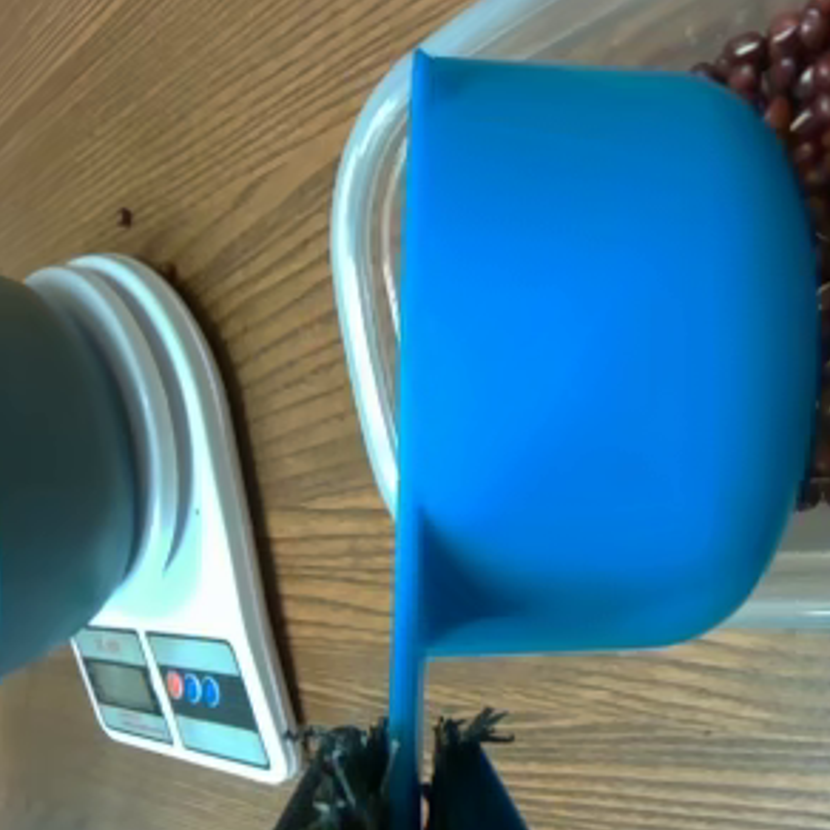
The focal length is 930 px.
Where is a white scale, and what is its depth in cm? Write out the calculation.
Pixel: (171, 649)
Edges: (95, 257), (199, 764)
Span in the image = sqrt((199 - 95)^2 + (764 - 257)^2) = 518 px
True span: about 21.7 cm
Depth = focal length * true span / span in the image = 930 * 21.7 / 518 = 39.0 cm
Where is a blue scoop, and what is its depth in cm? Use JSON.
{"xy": [609, 362], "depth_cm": 9.6}
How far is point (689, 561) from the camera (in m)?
0.10
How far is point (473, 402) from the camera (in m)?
0.09
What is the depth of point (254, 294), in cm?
34.3
